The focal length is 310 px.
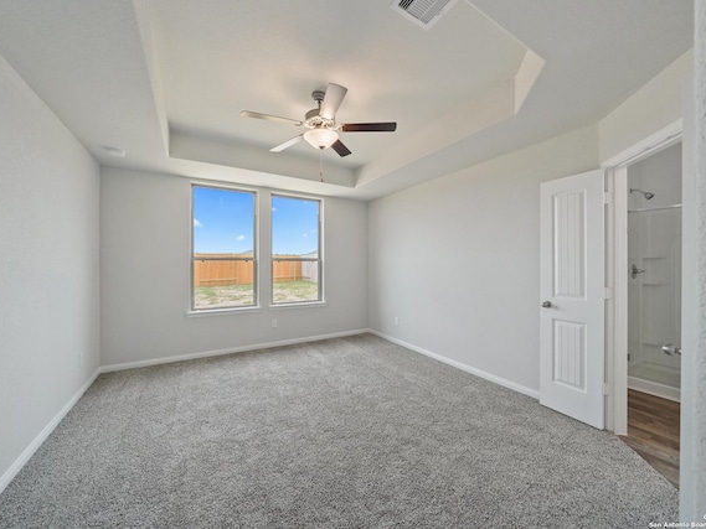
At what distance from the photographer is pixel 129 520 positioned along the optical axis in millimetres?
1609

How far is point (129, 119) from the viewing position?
2553mm

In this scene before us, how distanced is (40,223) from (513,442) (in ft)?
12.4

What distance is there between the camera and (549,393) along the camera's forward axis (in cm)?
275

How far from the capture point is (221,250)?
14.8 ft

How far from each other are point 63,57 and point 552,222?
3678 mm

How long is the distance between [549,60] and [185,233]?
13.8 feet

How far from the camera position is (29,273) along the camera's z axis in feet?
7.11

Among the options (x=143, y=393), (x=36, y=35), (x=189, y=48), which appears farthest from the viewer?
(x=143, y=393)

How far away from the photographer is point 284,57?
223 centimetres

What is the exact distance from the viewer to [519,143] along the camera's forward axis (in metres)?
2.95

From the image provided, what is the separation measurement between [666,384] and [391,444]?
2875 mm

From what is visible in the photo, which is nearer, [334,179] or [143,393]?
[143,393]

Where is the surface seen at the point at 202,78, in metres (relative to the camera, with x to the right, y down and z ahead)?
(-1.19, -1.48, 2.49)

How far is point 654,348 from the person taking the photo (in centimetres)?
325

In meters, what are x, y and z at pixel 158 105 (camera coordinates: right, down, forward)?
(-1.49, -1.22, 2.41)

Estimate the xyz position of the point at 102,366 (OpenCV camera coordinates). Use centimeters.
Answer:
(-293, 119, 368)

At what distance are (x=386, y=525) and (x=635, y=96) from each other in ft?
10.1

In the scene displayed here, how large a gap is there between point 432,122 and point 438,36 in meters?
1.24

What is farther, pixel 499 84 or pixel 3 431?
pixel 499 84

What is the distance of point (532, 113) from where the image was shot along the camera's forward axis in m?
2.37

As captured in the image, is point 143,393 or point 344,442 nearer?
point 344,442

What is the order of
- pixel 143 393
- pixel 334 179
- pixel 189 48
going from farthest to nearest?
pixel 334 179 → pixel 143 393 → pixel 189 48
